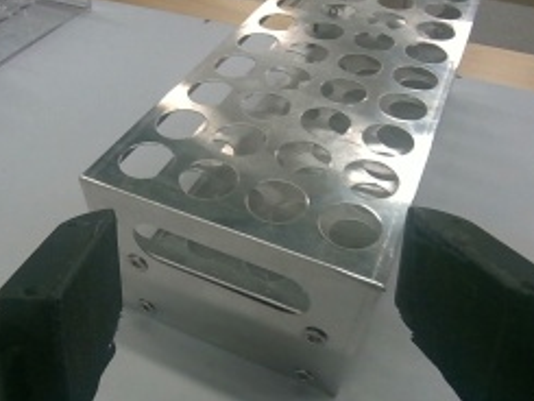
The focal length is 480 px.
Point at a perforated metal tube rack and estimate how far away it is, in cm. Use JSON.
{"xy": [256, 181], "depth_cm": 15.3}
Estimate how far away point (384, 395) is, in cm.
18.4
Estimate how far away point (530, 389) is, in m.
0.074
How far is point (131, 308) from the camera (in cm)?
20.8
